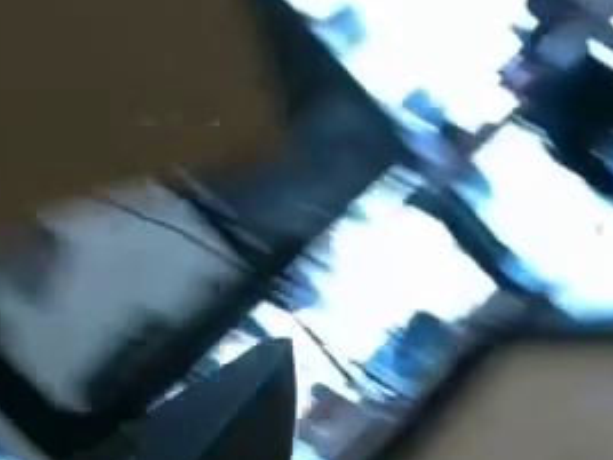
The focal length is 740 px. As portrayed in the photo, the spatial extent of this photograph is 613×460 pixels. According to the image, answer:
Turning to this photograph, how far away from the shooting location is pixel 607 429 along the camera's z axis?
18.23 inches

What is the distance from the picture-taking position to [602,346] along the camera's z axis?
560 mm

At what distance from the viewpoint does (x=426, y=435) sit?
68.4cm

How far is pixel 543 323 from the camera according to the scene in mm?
695

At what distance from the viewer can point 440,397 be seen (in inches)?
29.03

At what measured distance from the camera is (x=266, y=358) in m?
0.10
